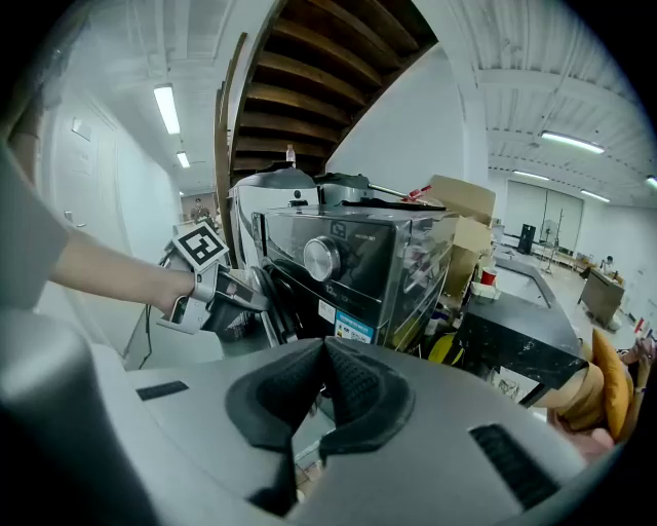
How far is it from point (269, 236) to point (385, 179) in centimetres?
153.7

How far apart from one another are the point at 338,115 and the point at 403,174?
0.950 meters

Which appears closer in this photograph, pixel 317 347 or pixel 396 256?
pixel 317 347

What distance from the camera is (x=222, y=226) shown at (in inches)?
61.93

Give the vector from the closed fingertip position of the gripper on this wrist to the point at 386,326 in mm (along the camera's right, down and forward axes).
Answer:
(91, 41, 95)

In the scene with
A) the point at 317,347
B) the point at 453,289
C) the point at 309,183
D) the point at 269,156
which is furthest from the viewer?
the point at 269,156

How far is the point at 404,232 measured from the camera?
0.158 meters

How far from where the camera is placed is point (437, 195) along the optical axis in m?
1.112

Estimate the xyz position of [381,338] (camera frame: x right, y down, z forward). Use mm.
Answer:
(79, 113, 203)

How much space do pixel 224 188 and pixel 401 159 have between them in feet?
6.175

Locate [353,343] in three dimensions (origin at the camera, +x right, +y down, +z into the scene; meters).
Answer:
(0.018, 0.056, 0.095)

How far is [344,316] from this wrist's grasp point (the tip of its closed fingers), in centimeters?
13.5

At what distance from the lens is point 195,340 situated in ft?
2.870

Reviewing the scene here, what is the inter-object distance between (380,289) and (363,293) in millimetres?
26

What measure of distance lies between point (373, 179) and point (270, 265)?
1.596 meters

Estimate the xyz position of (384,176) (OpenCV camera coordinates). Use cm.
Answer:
(60.7, -88.3, 146.6)

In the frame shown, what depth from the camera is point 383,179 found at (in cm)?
148.9

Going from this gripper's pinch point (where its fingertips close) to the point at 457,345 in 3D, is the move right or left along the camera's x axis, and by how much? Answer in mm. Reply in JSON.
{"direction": "right", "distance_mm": 485}

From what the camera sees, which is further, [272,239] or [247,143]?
[247,143]

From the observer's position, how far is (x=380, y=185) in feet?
5.044

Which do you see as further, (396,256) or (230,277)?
(230,277)

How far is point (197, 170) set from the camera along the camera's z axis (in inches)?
113.59

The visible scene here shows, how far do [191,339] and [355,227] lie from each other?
1414mm

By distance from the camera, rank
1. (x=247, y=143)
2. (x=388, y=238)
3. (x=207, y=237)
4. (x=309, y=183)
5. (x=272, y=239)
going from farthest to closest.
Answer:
(x=247, y=143) → (x=309, y=183) → (x=272, y=239) → (x=207, y=237) → (x=388, y=238)

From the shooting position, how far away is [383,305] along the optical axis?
0.586ft

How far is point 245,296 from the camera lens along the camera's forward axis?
0.776 ft

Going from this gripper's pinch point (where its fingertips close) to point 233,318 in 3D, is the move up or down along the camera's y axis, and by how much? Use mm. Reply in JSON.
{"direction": "down", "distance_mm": 51}
